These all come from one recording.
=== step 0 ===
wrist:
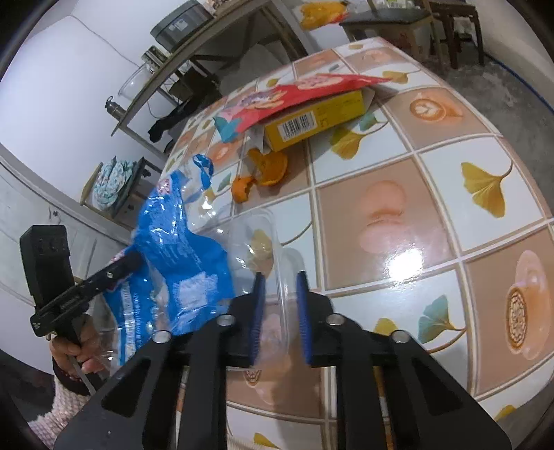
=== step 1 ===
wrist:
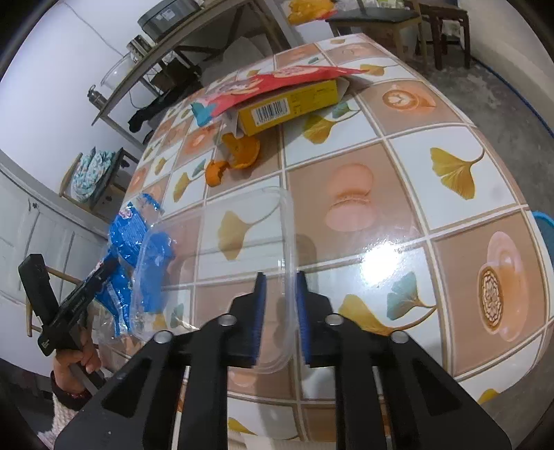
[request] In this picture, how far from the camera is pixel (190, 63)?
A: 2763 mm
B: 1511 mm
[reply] B
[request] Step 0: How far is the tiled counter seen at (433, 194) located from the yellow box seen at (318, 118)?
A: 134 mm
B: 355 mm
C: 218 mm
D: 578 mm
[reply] A
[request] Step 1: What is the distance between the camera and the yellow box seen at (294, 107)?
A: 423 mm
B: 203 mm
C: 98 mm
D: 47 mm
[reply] B
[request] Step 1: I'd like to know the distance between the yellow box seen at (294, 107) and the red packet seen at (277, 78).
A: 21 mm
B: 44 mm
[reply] B
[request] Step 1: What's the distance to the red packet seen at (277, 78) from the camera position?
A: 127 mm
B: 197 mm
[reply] B
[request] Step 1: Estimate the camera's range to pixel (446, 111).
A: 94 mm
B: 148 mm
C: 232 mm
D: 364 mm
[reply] B
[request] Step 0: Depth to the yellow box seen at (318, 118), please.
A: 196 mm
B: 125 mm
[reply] A
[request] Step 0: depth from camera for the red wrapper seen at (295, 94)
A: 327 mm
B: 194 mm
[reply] B
